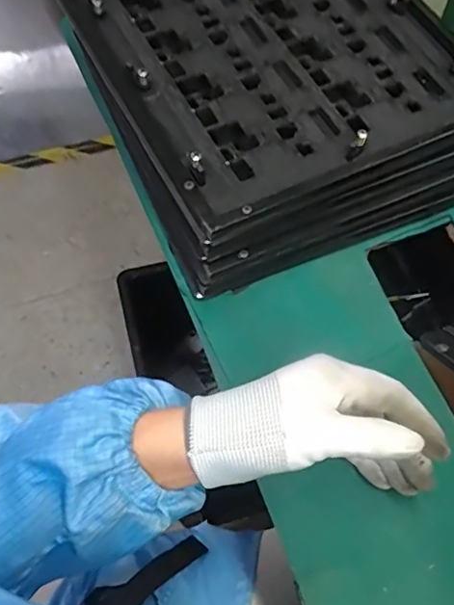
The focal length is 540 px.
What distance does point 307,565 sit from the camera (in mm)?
329

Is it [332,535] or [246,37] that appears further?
[246,37]

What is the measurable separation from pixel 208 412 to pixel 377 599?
0.530 ft

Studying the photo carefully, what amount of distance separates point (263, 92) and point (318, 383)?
0.250 meters

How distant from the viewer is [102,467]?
288 millimetres

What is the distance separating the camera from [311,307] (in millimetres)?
424

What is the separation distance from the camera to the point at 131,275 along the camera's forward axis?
2.888ft

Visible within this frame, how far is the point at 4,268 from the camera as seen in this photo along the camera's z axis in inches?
50.29

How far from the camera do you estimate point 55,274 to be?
1.273 metres

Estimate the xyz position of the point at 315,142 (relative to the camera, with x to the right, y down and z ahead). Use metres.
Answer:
(0.068, -0.121, 0.411)

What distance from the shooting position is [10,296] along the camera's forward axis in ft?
4.071

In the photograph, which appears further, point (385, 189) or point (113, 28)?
point (113, 28)

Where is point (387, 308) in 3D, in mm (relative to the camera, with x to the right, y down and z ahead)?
(128, 5, 417)

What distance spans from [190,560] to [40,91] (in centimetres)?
147.1

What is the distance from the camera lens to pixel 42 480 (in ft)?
0.959

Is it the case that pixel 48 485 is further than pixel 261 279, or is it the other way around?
pixel 261 279

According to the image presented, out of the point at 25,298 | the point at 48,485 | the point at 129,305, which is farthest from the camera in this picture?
the point at 25,298

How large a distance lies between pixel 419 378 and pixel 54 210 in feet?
3.772

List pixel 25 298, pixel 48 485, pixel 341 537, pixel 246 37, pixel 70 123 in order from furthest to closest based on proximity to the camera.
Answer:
pixel 70 123 → pixel 25 298 → pixel 246 37 → pixel 341 537 → pixel 48 485

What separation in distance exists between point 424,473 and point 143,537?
170mm

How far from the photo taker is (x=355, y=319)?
0.418 metres

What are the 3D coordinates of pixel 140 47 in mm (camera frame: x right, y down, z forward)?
(-70, -208, 463)

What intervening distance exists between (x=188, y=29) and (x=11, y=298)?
0.911 meters
